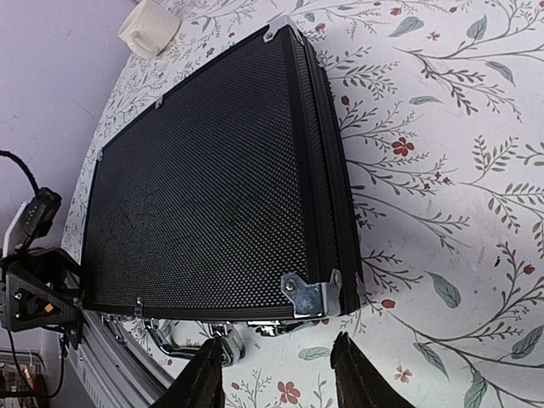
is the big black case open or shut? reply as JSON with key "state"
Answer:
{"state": "shut"}
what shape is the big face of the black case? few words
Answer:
rectangular
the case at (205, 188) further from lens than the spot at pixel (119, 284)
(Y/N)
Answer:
N
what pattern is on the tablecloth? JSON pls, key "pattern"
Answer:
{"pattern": "floral with leaves and vines"}
